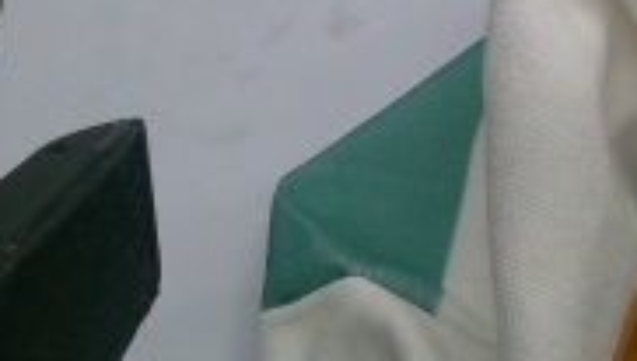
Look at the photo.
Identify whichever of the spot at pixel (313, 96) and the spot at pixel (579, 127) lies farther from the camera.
spot at pixel (313, 96)
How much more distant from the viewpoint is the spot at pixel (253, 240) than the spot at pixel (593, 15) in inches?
2.8
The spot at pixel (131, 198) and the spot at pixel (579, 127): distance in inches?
2.8
